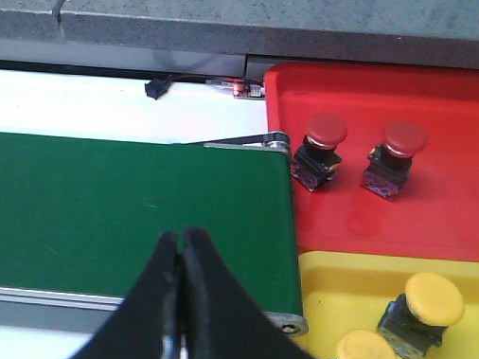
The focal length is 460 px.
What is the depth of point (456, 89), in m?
0.554
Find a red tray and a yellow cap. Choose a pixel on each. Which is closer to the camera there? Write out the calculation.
Red tray: pixel (434, 221), depth ~ 45.0 cm
Yellow cap: pixel (434, 299), depth ~ 31.8 cm
Comparison: 31.8 < 45.0
Closer: yellow cap
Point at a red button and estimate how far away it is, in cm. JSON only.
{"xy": [327, 129], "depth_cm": 42.8}
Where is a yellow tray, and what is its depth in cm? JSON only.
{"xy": [349, 288], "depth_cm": 39.6}
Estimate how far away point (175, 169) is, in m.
0.408
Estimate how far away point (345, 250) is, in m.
0.397
